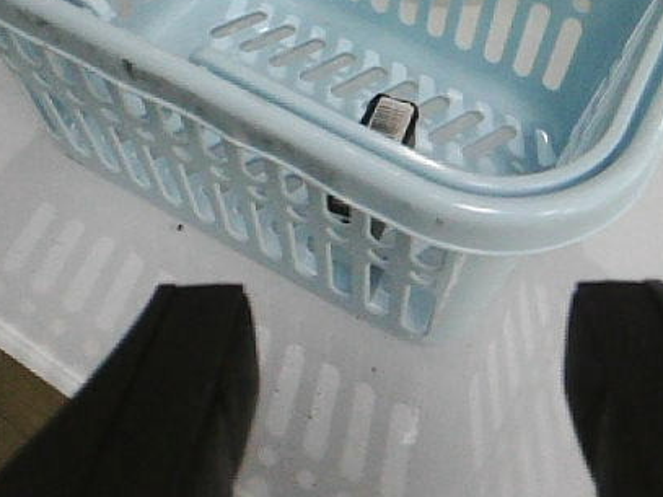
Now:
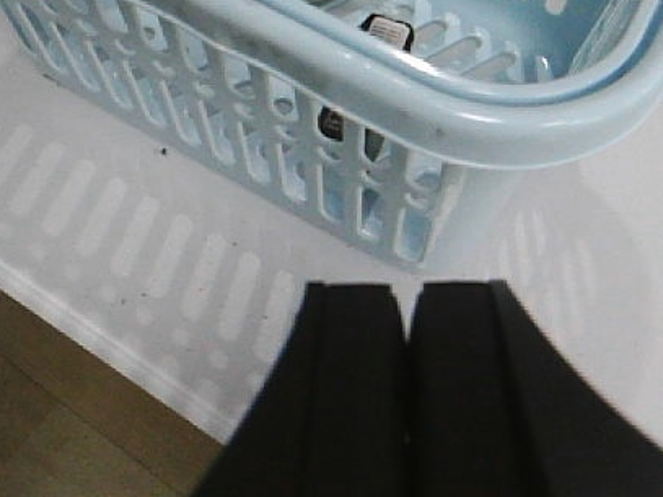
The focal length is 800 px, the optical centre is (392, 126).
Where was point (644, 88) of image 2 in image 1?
[628, 178]
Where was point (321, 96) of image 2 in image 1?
[329, 188]
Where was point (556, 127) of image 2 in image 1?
[547, 217]
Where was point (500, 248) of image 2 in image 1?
[505, 320]
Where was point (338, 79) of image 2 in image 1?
[344, 173]
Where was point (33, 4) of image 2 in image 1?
[60, 93]
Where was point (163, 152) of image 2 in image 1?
[179, 228]
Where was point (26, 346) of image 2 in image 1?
[36, 413]
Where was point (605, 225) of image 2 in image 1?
hidden
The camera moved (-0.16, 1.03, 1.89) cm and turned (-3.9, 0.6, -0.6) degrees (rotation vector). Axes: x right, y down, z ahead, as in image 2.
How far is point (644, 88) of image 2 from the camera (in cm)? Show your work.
Same point in image 1: (628, 178)
Lens distortion: small
With the camera's turn undone = (628, 178) rotated by (3.9, -0.6, 0.6) degrees = (618, 126)
Disparity in y = 126 − 88 = 38 px
Pixels from centre = 126 − 126 = 0 px
Depth = (focal length × move down − pixels from centre × move ahead) / disparity = (800 × 1.03 − 0 × 1.89) / 38 = (824 − 0) / 38 = 824 / 38 = 21.7 cm
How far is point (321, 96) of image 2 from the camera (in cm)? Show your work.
Same point in image 1: (329, 188)
Lens distortion: small
With the camera's turn undone = (329, 188) rotated by (3.9, -0.6, 0.6) degrees = (320, 133)
Disparity in y = 133 − 96 = 37 px
Pixels from centre = 133 − 126 = 7 px
Depth = (focal length × move down − pixels from centre × move ahead) / disparity = (800 × 1.03 − 7 × 1.89) / 37 = (824 − 13.23) / 37 = 810.77 / 37 = 21.9 cm
